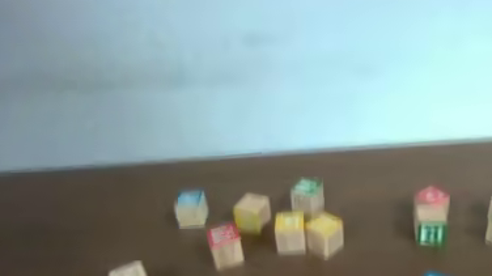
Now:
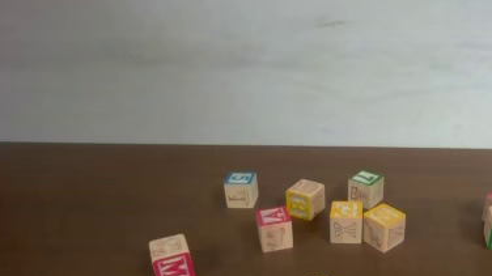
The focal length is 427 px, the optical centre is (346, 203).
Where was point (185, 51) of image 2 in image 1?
[120, 75]
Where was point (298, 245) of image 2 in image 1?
[249, 258]
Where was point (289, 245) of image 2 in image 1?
[240, 259]
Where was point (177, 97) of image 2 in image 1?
[118, 119]
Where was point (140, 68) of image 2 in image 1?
[77, 95]
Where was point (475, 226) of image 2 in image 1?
[407, 223]
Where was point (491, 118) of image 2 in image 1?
[419, 116]
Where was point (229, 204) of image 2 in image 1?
[181, 225]
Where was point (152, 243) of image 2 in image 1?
[111, 274]
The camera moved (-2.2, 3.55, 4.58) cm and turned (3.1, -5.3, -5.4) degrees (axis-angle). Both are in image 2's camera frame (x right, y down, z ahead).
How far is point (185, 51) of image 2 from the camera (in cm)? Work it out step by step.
Match in image 1: (120, 75)
Lens distortion: small
With the camera's turn undone = (120, 75) rotated by (-3.1, 5.3, 5.4) degrees = (182, 87)
Shift in y = 87 − 51 = 36 px
Pixels from centre = 87 − 203 = -116 px
Depth = (focal length × move down − pixels from centre × move ahead) / shift = (427 × 3.55 − (-116) × 4.58) / 36 = (1515.85 − (-531.28)) / 36 = 2047.13 / 36 = 56.9 cm
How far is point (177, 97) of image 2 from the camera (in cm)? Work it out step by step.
Match in image 1: (118, 119)
Lens distortion: small
With the camera's turn undone = (118, 119) rotated by (-3.1, 5.3, 5.4) degrees = (176, 128)
Shift in y = 128 − 97 = 31 px
Pixels from centre = 128 − 203 = -75 px
Depth = (focal length × move down − pixels from centre × move ahead) / shift = (427 × 3.55 − (-75) × 4.58) / 31 = (1515.85 − (-343.5)) / 31 = 1859.35 / 31 = 60.0 cm
